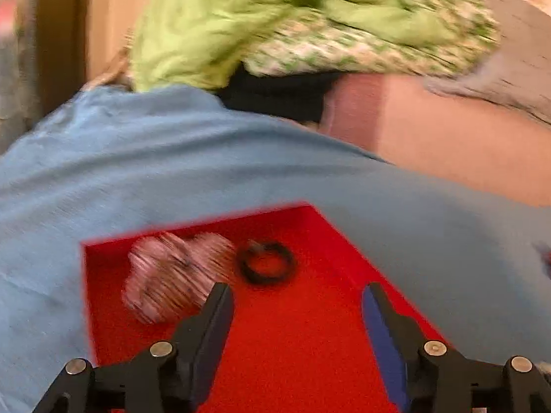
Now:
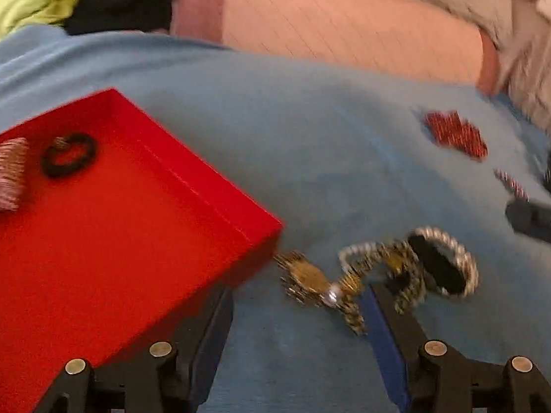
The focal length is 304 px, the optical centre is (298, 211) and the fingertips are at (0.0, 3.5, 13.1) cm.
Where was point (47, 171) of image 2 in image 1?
[247, 277]
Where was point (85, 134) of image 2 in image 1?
[282, 245]
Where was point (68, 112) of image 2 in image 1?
[267, 219]
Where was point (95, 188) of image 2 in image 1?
[294, 303]
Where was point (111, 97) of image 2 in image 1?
[306, 211]
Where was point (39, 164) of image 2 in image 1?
[235, 266]
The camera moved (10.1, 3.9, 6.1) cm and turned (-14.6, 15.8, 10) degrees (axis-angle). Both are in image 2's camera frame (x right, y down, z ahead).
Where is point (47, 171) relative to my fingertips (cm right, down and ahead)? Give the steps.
In image 1: (247, 277)
Lens distortion: too large to triangulate
Depth ≈ 18.8 cm
Right of the camera ≈ -21.0 cm
Down from the camera ≈ -3.3 cm
Offset = (right, down, depth) − fingertips = (-21.0, -3.3, 18.8) − (0.0, 3.5, 13.1) = (-21.0, -6.8, 5.7) cm
Would the fingertips close on that exact spot? no
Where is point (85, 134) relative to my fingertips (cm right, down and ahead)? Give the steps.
In image 1: (282, 245)
Lens distortion: too large to triangulate
Depth ≈ 22.5 cm
Right of the camera ≈ -19.8 cm
Down from the camera ≈ -7.1 cm
Offset = (right, down, depth) − fingertips = (-19.8, -7.1, 22.5) − (0.0, 3.5, 13.1) = (-19.8, -10.6, 9.4) cm
Would the fingertips close on that exact spot? no
